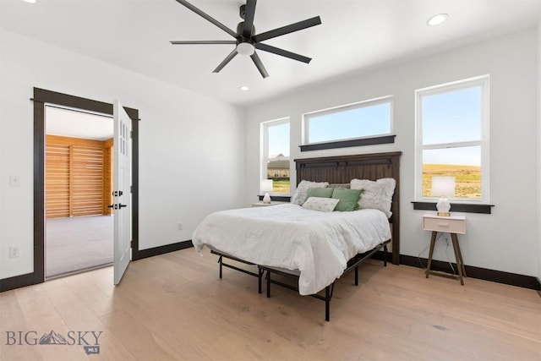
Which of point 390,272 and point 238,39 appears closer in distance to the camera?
point 238,39

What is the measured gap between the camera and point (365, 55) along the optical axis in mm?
3166

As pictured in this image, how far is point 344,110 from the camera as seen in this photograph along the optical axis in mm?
4141

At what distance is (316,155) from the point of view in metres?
4.35

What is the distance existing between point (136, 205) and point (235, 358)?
9.40 feet

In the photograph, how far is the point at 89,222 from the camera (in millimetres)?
6758

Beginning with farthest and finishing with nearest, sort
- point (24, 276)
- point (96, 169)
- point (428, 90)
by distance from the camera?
1. point (96, 169)
2. point (428, 90)
3. point (24, 276)

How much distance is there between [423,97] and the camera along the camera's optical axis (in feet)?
11.2

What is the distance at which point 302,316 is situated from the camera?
6.86 ft

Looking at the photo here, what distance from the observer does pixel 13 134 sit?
265cm

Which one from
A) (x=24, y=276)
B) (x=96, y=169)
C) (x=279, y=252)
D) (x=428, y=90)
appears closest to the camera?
(x=279, y=252)

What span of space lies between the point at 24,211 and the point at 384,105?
4.83m

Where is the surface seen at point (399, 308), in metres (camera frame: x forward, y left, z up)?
(2.22, -1.17, -1.16)

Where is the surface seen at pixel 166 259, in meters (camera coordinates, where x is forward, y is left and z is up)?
(3.72, 1.59, -1.20)

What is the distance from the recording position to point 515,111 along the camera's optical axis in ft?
8.94

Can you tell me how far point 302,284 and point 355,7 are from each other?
8.19 feet

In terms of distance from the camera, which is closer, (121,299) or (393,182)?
(121,299)

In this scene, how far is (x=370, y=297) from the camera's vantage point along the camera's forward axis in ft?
8.03

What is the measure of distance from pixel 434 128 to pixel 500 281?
1.96 m

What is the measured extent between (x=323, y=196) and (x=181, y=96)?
2.96m

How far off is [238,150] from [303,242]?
3774mm

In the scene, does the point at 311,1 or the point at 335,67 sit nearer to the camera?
the point at 311,1

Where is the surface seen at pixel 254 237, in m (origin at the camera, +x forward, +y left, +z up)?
(2.30, 0.16, -0.54)
